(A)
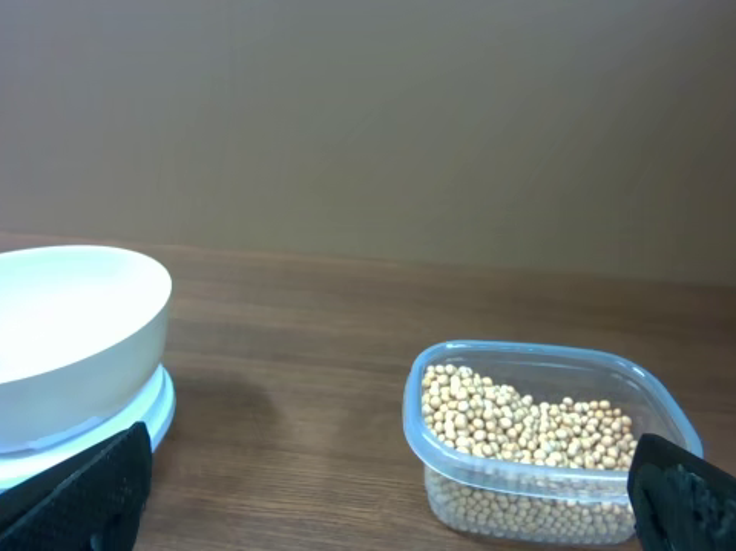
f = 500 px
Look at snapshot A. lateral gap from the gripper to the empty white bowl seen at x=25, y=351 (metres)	left 0.264
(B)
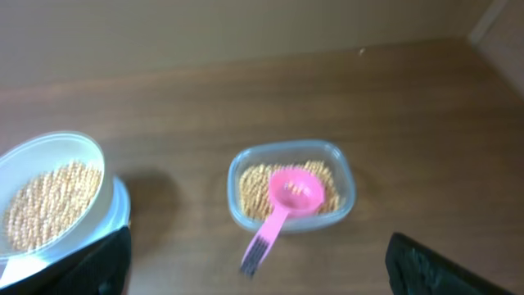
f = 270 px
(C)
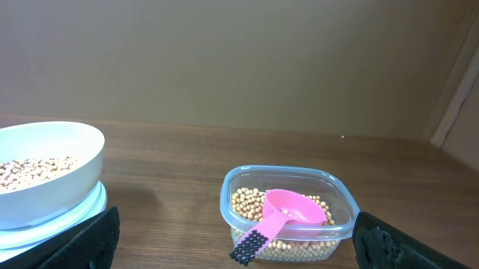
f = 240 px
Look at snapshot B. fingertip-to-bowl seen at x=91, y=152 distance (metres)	0.379
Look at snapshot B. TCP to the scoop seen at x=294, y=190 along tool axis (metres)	0.244
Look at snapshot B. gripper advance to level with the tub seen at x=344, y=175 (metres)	0.232
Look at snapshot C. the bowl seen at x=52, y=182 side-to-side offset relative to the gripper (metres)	left 0.186
